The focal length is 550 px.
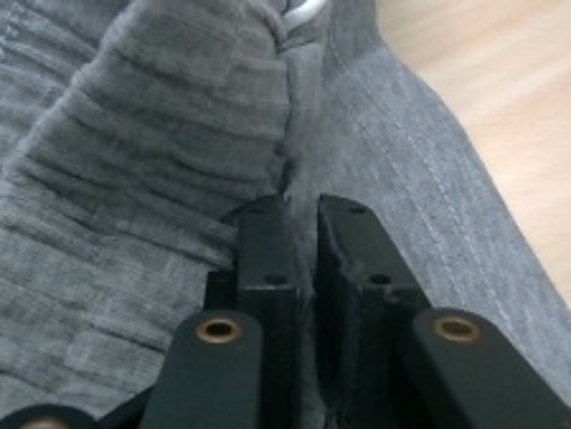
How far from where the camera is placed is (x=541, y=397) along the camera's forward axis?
57 millimetres

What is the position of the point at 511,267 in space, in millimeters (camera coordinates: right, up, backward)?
(40, -9, -99)

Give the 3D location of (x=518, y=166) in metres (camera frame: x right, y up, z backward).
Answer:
(0.054, 0.011, -0.131)

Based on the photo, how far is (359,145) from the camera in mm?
113

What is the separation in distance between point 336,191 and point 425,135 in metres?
0.03

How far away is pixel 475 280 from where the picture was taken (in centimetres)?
9.7

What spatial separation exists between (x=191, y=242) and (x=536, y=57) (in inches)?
4.22

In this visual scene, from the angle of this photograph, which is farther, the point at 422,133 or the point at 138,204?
the point at 422,133

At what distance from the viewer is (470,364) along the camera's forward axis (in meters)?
0.06

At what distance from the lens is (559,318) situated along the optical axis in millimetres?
99

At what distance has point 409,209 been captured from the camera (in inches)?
4.10

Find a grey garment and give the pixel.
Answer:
[39, 153]

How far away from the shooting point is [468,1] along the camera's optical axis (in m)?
0.16

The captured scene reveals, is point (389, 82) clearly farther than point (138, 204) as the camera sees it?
Yes

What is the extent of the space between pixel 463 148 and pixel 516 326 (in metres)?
0.04

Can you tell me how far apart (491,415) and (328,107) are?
0.251ft

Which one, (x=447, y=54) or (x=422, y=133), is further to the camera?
(x=447, y=54)

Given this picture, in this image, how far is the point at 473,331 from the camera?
0.223ft
